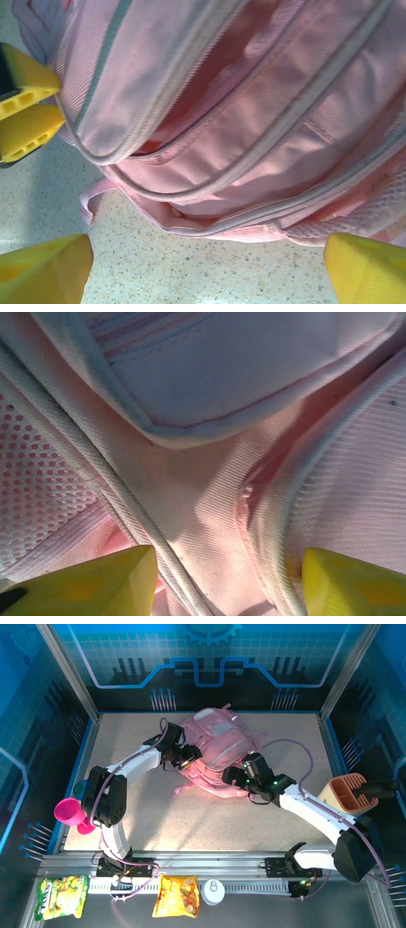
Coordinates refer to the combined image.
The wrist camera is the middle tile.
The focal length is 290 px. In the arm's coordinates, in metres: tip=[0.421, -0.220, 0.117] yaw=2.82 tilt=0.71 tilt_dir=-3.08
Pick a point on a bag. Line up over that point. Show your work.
Bag: pixel (211, 391)
Spot straight below the gripper: (200, 541)
Offset right in the picture ≈ -0.001 m
Offset up in the picture ≈ 0.054 m
Picture right, in the arm's axes = (cos(yaw), sin(yaw)) = (cos(2.82), sin(2.82)) = (-0.949, 0.316)
Picture up, in the arm's axes = (-sin(yaw), cos(yaw)) = (-0.316, -0.949)
Move = offset right × picture right + offset up × picture up = -0.001 × (-0.949, 0.316) + 0.054 × (-0.316, -0.949) = (-0.016, -0.052) m
Goal = tip + move = (0.421, -0.220) + (-0.016, -0.052) = (0.405, -0.272) m
Distance to move = √((-0.016)² + (-0.052)²) = 0.054 m
Lined up before the move (within 0.02 m)? 0.054 ≥ 0.02, so no
